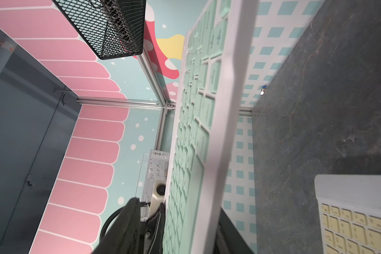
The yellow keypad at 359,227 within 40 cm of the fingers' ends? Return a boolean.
true
